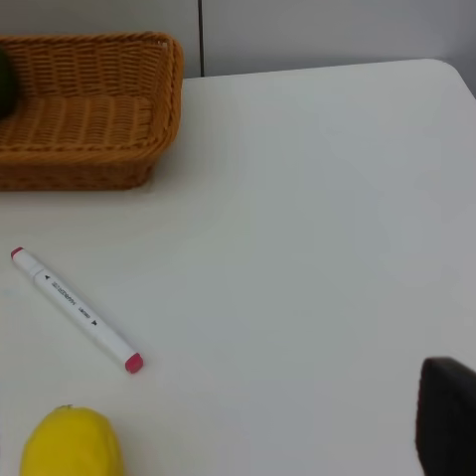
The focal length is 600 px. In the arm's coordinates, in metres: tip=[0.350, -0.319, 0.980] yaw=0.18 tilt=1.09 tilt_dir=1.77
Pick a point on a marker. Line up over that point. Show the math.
Marker: at (76, 310)
Going straight down, the gripper lands: below the image
Gap right in the image ≈ -0.092 m
Gap up in the image ≈ 0.188 m
Image right, in the arm's axes = (cos(yaw), sin(yaw)) = (cos(0.18), sin(0.18)) = (0.984, 0.179)
Image up, in the arm's axes = (-sin(yaw), cos(yaw)) = (-0.179, 0.984)
Move = gap right × image right + gap up × image up = -0.092 × (0.984, 0.179) + 0.188 × (-0.179, 0.984) = (-0.124, 0.169) m
Target = tip + move = (0.350, -0.319) + (-0.124, 0.169) = (0.226, -0.150) m
Distance to move = √((-0.124)² + 0.169²) = 0.210 m
Lined up to begin with (within 0.02 m)? 0.210 ≥ 0.02, so no
